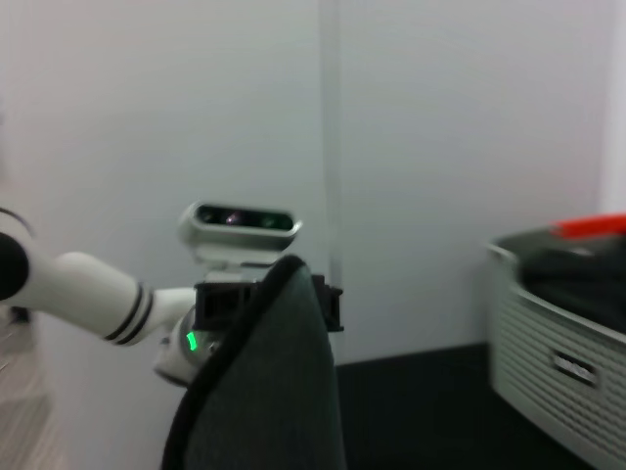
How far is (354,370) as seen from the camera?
771mm

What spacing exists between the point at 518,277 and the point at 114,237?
475 millimetres

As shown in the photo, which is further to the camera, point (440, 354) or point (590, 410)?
point (440, 354)

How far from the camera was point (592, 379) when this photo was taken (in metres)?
0.541

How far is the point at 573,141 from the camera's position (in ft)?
2.681

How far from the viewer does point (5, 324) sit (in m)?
2.677

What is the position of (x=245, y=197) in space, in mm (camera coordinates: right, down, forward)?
(-92, -50, 743)

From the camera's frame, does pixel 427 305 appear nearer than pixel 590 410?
No

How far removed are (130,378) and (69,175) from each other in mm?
276

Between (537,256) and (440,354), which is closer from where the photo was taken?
(537,256)

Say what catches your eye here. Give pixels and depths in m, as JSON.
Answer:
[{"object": "storage box", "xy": [562, 353], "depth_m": 0.573}]

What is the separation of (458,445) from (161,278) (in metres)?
0.405

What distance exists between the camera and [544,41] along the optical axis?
773 mm

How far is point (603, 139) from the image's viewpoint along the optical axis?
825 mm

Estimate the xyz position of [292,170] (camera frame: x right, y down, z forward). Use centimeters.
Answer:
(-3.4, -8.4, 74.8)

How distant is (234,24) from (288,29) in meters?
0.063

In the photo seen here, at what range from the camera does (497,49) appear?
76.3 cm

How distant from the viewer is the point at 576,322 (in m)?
0.546
